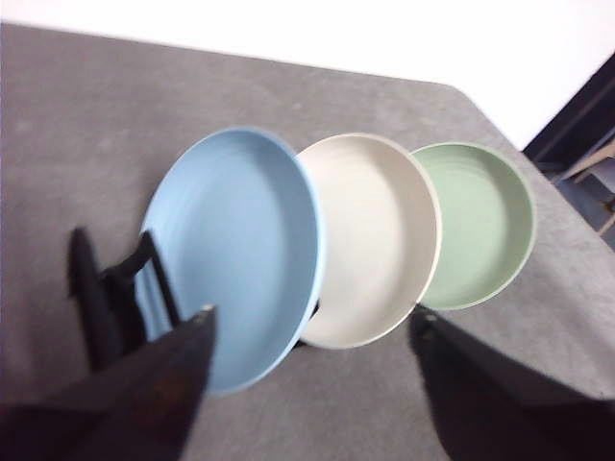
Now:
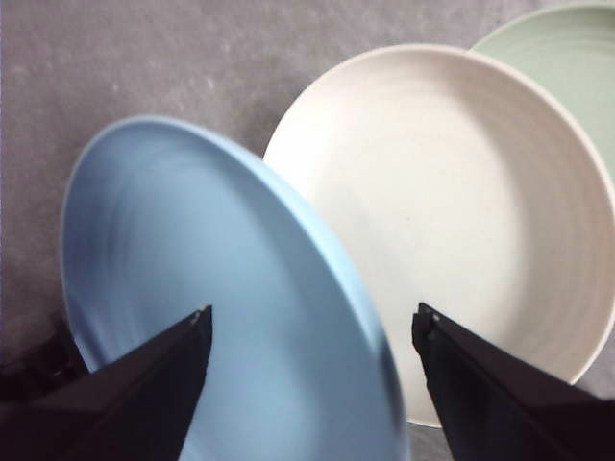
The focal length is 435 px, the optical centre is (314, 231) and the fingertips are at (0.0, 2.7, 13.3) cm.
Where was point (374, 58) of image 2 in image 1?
[346, 138]
